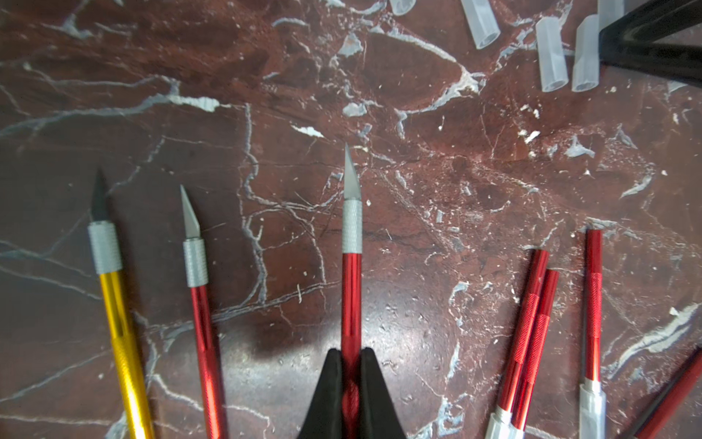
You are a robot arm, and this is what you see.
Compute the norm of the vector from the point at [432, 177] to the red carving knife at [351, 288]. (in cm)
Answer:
The distance is about 8.6cm.
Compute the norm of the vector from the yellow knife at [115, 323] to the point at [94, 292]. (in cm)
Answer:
The distance is about 1.8cm.
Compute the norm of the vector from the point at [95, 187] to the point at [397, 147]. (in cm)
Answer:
The distance is about 14.6cm.
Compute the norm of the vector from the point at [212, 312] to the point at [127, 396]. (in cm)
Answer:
The distance is about 4.5cm.
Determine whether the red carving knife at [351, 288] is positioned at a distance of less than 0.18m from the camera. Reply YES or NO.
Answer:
YES
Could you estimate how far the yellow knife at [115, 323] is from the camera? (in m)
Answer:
I'd say 0.106m.
